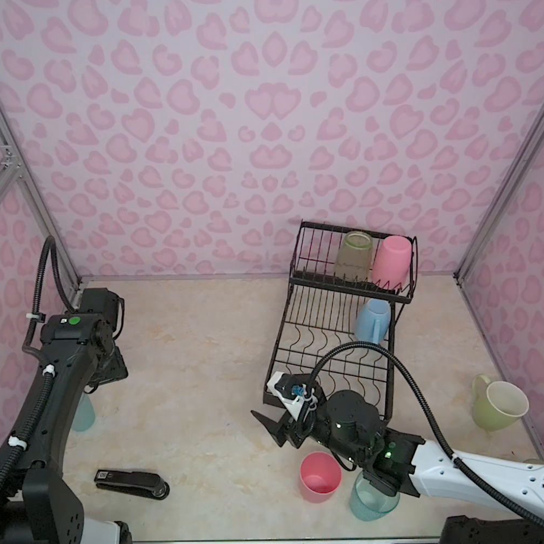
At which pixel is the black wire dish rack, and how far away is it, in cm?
(414, 246), 87.0 cm
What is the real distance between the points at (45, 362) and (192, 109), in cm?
65.3
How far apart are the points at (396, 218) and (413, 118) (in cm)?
27.1
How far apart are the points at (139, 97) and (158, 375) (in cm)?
64.1
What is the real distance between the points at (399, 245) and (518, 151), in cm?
40.5
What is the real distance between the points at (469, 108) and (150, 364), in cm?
95.1
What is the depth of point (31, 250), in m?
1.052
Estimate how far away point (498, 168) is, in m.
1.005
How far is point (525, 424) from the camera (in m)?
0.977
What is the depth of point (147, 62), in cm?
83.1
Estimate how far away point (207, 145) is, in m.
0.958
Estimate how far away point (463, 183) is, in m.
1.038
